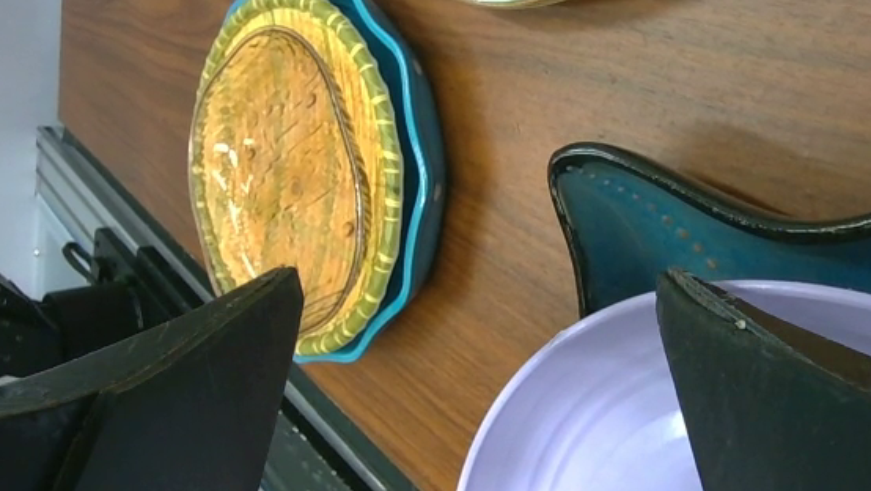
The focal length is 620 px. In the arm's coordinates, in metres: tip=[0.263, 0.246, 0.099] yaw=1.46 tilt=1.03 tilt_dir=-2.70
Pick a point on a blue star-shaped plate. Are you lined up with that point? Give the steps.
Blue star-shaped plate: at (657, 219)
Where the gripper would land if it went straight down: (581, 258)
Gap right in the picture ≈ 0.024 m
Gap up in the picture ≈ 0.014 m
Picture right, in the arm's axes = (cos(yaw), sin(yaw)) = (cos(1.46), sin(1.46)) = (0.111, 0.994)
Picture up, in the arm's axes = (-sin(yaw), cos(yaw)) = (-0.994, 0.111)
Move = gap right × picture right + gap up × picture up = 0.024 × (0.111, 0.994) + 0.014 × (-0.994, 0.111) = (-0.011, 0.025) m
Goal = tip + move = (0.263, 0.246) + (-0.011, 0.025) = (0.252, 0.271) m
Length of the move = √((-0.011)² + 0.025²) = 0.027 m
Lined up (within 0.02 m)? 0.027 ≥ 0.02, so no
